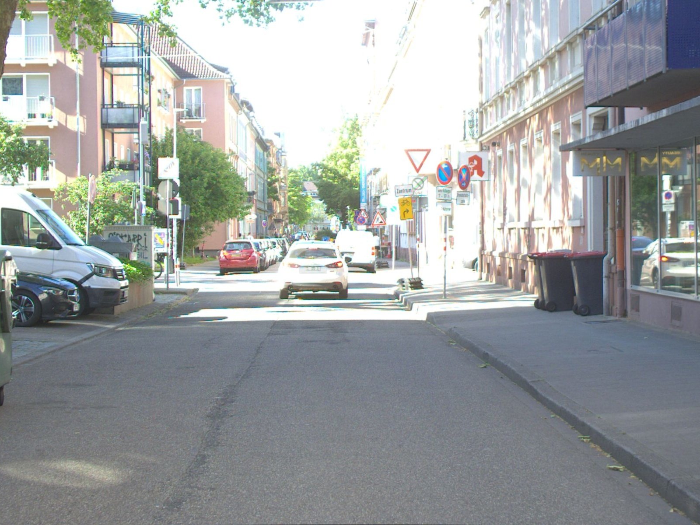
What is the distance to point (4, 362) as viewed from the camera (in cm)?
1327

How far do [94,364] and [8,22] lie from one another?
1510 centimetres

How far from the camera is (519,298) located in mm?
33815

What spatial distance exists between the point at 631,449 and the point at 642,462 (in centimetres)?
57

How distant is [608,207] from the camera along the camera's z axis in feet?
88.2

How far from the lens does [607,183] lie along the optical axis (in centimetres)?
2683

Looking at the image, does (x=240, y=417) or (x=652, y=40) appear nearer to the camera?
(x=240, y=417)

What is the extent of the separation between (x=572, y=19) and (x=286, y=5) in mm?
9305

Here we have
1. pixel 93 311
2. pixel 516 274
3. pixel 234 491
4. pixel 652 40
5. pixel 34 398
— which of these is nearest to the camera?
pixel 234 491

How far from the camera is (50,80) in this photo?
68.0 meters

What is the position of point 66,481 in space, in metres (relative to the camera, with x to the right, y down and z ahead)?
(-1.83, 1.40, 9.68)

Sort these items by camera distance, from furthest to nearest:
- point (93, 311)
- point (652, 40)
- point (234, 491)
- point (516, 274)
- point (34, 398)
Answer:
point (516, 274), point (93, 311), point (652, 40), point (34, 398), point (234, 491)

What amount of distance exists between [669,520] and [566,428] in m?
3.98

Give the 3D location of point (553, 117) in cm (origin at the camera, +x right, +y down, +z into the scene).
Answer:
(448, -317, 3300)

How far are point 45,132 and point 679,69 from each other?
5404 cm

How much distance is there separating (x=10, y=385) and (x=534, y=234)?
79.7 ft

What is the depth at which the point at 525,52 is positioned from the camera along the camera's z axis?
126 feet

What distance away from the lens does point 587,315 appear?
2541 cm

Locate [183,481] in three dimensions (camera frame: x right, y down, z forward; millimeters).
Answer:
(-1072, 1398, 9657)

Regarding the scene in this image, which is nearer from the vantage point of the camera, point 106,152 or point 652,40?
point 652,40

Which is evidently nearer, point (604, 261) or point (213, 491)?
point (213, 491)

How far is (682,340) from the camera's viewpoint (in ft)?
63.4

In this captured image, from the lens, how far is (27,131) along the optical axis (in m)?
60.1
